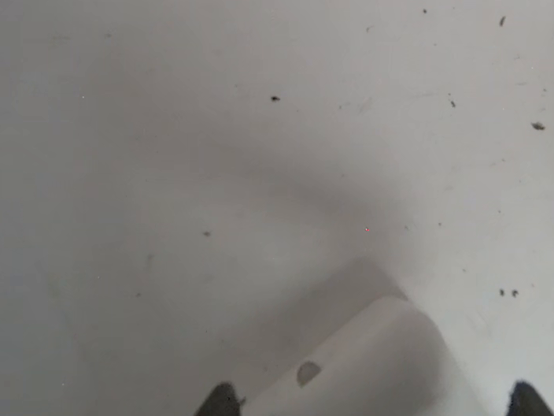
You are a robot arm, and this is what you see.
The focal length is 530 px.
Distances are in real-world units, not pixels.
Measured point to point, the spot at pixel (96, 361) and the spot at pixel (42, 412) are 11 mm apart.
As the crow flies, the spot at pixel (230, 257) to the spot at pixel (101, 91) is 41 mm.
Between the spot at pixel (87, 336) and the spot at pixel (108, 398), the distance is 12 mm.
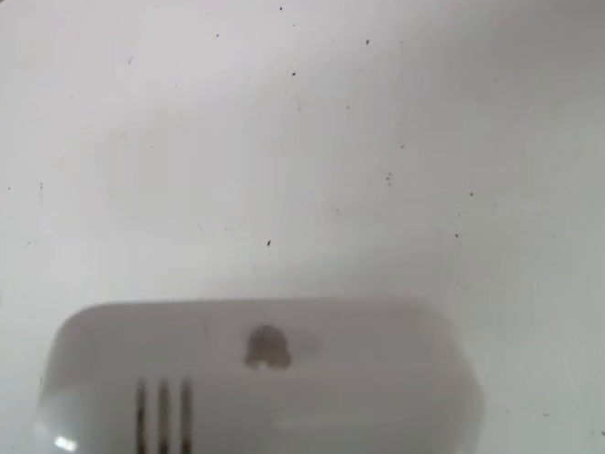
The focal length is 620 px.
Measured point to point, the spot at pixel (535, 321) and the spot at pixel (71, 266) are 280 mm apart.
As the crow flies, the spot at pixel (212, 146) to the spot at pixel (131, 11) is 112 mm.
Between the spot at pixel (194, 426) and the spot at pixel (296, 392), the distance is 12 mm.
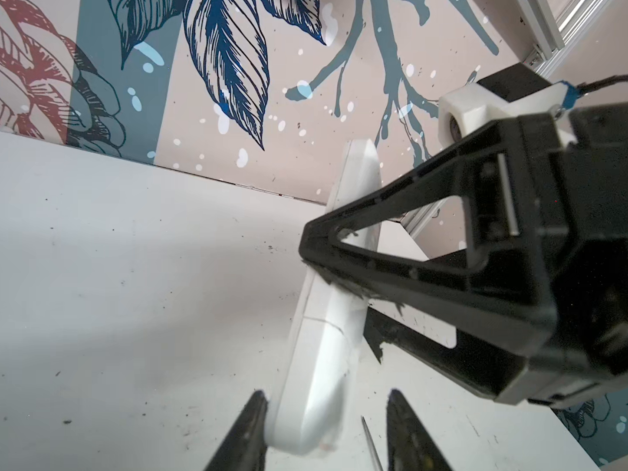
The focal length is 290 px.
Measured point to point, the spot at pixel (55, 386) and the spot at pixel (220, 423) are 97 mm apart.
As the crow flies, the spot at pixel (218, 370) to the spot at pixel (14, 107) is 329 mm.
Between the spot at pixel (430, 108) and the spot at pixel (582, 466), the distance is 554 mm.
